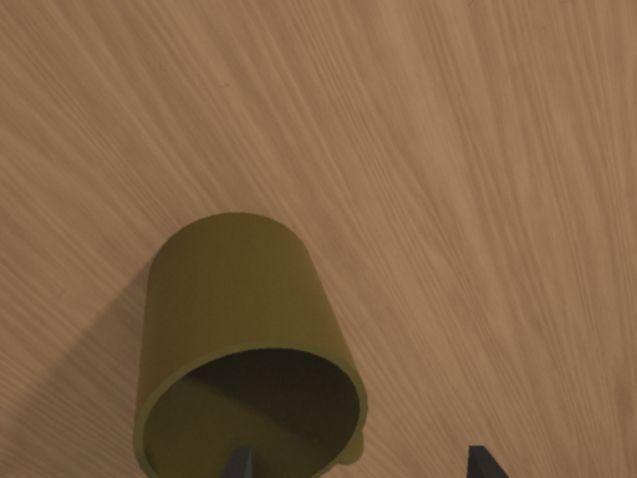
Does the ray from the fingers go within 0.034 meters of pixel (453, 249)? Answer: no
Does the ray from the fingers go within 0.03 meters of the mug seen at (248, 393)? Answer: no
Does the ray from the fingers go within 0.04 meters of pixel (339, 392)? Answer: yes
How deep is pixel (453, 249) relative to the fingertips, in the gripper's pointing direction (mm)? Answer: Something like 140 millimeters.
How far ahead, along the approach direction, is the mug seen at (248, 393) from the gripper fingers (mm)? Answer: 92 millimeters or so.
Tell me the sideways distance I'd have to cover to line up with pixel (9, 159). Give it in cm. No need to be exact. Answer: 13 centimeters to the left, more or less.
